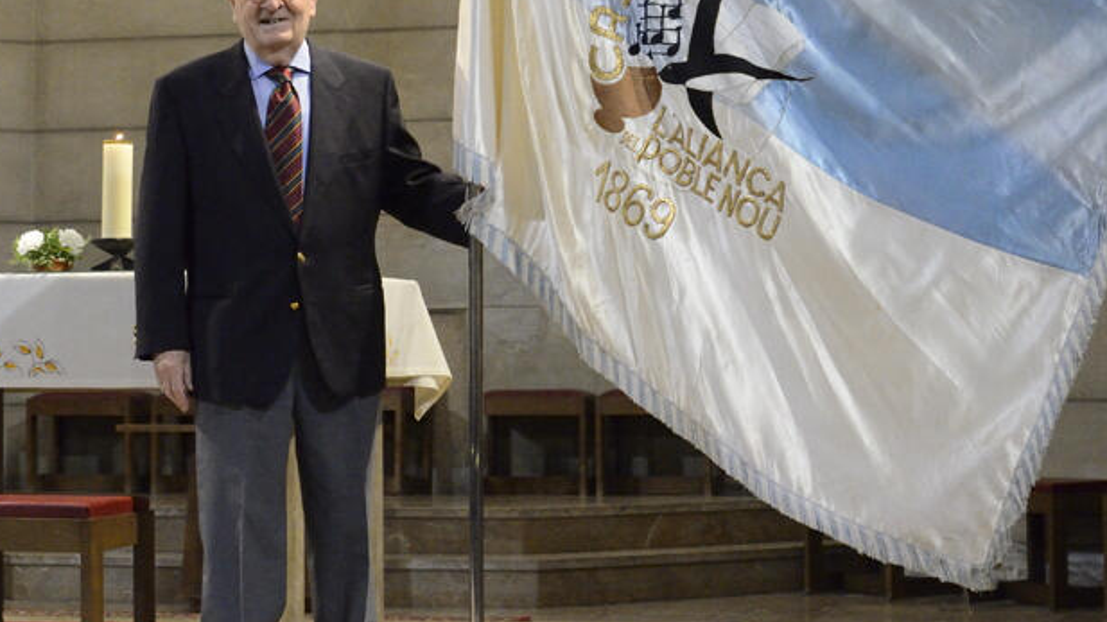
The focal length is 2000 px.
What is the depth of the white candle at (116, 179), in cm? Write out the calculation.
Edge pixels: (120, 131), (116, 239)
Actual size: about 26.7 cm
Size in the image = sqrt((120 - 116)^2 + (239 - 131)^2) = 108 px
Distance from the camera = focal length * actual size / size in the image = 2000 * 26.7 / 108 = 494.4 cm
